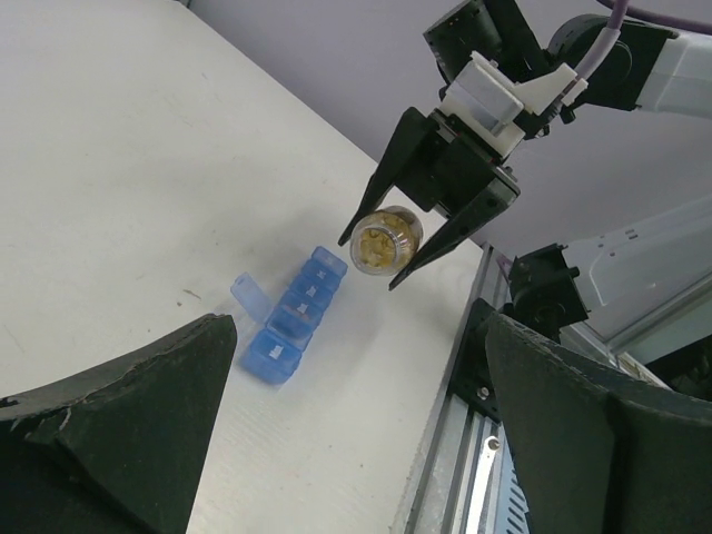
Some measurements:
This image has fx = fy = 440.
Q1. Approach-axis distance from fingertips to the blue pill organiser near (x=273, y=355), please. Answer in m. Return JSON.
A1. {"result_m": 0.081}

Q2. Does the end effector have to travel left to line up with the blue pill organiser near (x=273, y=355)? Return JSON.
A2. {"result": true}

